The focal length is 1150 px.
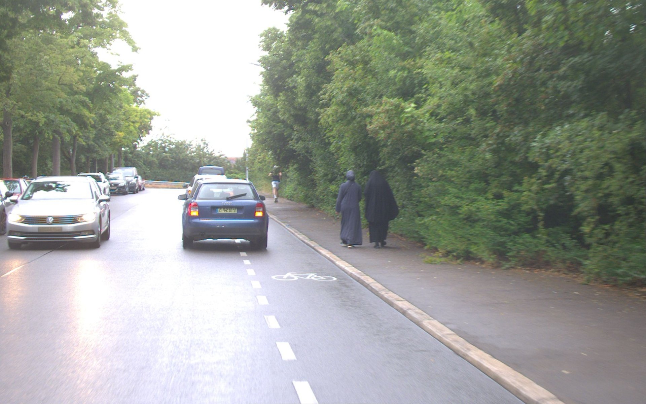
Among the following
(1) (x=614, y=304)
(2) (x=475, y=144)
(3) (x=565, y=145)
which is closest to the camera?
(1) (x=614, y=304)

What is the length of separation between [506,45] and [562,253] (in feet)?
16.7

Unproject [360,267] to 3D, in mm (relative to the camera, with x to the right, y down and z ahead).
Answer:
(627, 1090, 18315)

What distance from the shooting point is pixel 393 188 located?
23.1 meters

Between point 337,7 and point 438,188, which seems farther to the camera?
point 337,7

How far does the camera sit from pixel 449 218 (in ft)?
68.9

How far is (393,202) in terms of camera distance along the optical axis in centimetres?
2304

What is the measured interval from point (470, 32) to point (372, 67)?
8.21ft

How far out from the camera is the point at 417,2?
24.6 m

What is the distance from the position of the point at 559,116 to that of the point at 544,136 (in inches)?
19.5

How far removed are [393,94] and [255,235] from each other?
4249mm

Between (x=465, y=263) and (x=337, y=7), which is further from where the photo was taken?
(x=337, y=7)

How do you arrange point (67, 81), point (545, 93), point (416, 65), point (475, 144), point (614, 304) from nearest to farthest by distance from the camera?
point (614, 304) → point (545, 93) → point (475, 144) → point (416, 65) → point (67, 81)

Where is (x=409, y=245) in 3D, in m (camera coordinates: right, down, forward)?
(1.80, 0.96, 23.42)

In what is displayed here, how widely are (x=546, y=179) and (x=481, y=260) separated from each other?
209 cm

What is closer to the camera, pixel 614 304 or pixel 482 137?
pixel 614 304

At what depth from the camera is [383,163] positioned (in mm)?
28660

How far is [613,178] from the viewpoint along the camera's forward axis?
16524 mm

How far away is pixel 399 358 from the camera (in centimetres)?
1001

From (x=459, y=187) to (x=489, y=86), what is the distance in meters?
1.78

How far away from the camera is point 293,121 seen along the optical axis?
44.9 m

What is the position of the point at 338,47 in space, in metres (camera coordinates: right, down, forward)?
(0.46, -3.94, 30.48)

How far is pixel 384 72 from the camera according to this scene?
82.5 ft
